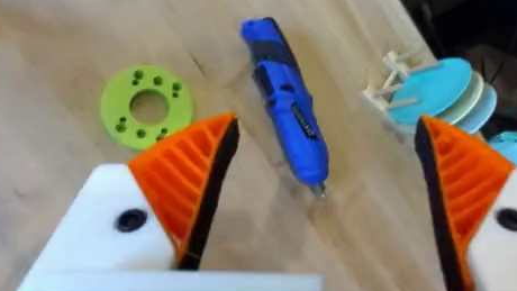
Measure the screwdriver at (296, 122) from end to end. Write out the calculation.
True size ≈ 21.9 cm
Edges: (257, 19), (323, 192)
Size in pixels = √((323 - 257)² + (192 - 19)²) = 185 px
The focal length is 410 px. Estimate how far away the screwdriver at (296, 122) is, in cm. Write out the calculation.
Depth = focal length · true size / size in pixels = 410 · 21.9 / 185 = 48.5 cm
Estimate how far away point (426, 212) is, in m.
0.587
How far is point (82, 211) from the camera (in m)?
0.134
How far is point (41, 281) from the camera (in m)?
0.110
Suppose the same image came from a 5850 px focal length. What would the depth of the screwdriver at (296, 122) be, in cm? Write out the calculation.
Depth = focal length · true size / size in pixels = 5850 · 21.9 / 185 = 692.5 cm
